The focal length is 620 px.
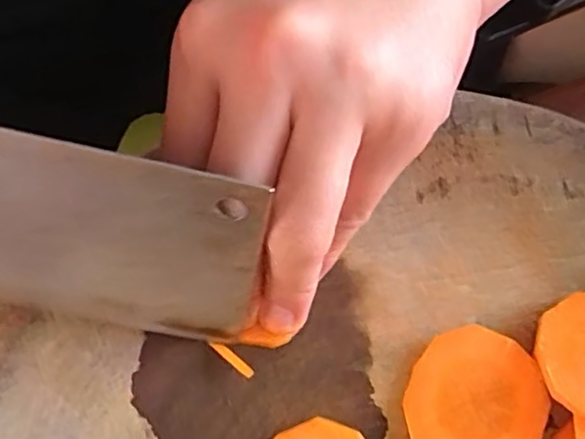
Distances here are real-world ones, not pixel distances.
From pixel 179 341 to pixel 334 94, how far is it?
108mm

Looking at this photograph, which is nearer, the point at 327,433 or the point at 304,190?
the point at 304,190

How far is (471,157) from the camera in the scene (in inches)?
9.36

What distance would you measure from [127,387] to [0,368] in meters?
0.045

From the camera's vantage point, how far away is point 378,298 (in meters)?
0.221

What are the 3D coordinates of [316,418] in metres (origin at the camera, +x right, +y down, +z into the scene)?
(0.008, 0.067, 0.207)

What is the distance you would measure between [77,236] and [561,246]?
167 mm

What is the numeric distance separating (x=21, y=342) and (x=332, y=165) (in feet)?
0.431

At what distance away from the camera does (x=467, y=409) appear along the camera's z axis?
201mm

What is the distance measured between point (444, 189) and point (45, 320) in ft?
0.500

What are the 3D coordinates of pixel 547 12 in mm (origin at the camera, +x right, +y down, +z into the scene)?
(101, -82, 241)

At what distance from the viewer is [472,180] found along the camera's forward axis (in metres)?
0.235

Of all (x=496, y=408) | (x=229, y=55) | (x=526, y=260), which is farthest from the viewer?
(x=526, y=260)

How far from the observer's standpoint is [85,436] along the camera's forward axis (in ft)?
0.685

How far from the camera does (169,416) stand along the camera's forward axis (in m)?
0.211

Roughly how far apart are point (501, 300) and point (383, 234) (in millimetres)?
48

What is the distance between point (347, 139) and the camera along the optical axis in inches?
6.50

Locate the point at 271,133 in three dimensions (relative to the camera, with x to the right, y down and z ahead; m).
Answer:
(-0.005, -0.023, 0.165)

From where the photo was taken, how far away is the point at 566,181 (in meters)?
0.232

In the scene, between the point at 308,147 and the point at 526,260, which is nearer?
the point at 308,147

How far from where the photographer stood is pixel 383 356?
21.4cm

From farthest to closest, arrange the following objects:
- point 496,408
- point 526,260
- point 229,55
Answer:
point 526,260
point 496,408
point 229,55

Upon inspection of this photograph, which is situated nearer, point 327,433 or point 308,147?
point 308,147
